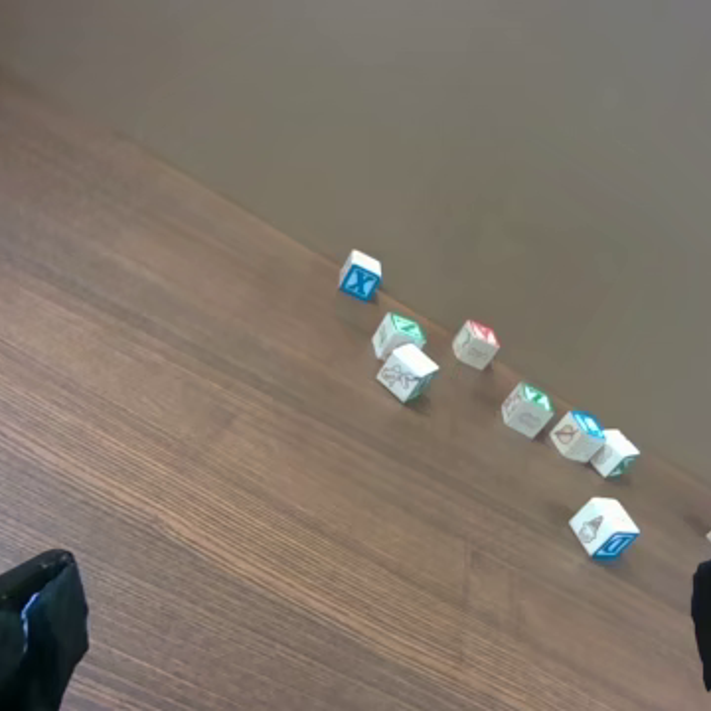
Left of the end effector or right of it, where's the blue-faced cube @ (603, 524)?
right
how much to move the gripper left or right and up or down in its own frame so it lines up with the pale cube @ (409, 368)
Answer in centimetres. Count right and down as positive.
0.6, 14.4
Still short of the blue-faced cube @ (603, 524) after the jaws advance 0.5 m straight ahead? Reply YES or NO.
NO
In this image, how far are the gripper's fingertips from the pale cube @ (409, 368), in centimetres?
38.0
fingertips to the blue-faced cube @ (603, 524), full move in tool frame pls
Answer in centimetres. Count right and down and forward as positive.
14.1, 22.9, 28.0
